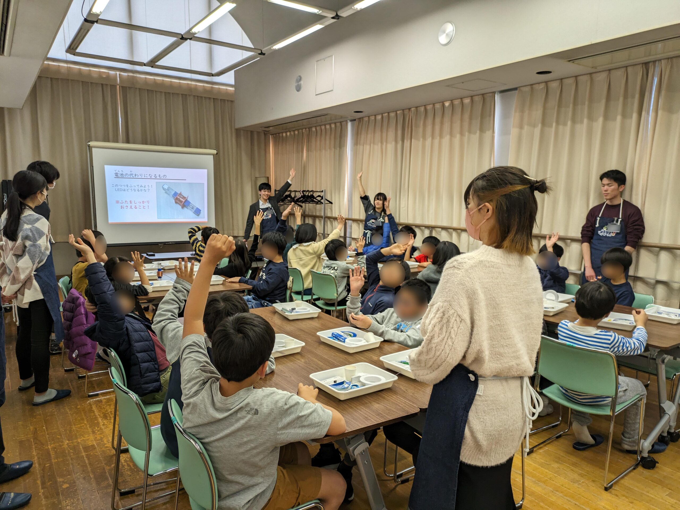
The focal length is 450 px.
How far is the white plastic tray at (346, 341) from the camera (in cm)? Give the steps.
Edges: (318, 331), (376, 347)
Physical span ≈ 30.2 cm
Span in the image = √((376 − 318)² + (347 − 331)²) = 60 px
Distance from the camera = focal length × physical span / span in the image = 450 × 30.2 / 60 = 226.5 cm
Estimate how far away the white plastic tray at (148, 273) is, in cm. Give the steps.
Edges: (134, 276), (156, 275)
Physical span ≈ 21.4 cm
Span in the image = √((156 − 134)² + (276 − 275)²) = 22 px
Distance from the camera = focal length × physical span / span in the image = 450 × 21.4 / 22 = 437.7 cm
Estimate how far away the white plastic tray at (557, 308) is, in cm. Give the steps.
Edges: (543, 300), (568, 305)
Physical span ≈ 18.2 cm
Span in the image = √((568 − 543)² + (305 − 300)²) = 25 px
Distance from the camera = focal length × physical span / span in the image = 450 × 18.2 / 25 = 327.6 cm
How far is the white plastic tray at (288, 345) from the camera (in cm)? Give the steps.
Edges: (274, 345), (304, 345)
Physical span ≈ 14.4 cm
Span in the image = 304 − 274 = 30 px
Distance from the camera = focal length × physical span / span in the image = 450 × 14.4 / 30 = 216.0 cm
